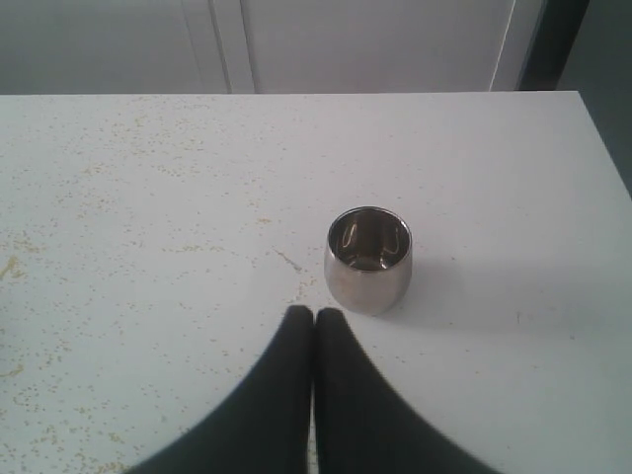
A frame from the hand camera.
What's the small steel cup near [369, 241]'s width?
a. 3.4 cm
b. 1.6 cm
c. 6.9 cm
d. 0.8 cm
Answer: c. 6.9 cm
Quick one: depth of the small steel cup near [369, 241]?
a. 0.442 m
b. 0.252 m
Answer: a. 0.442 m
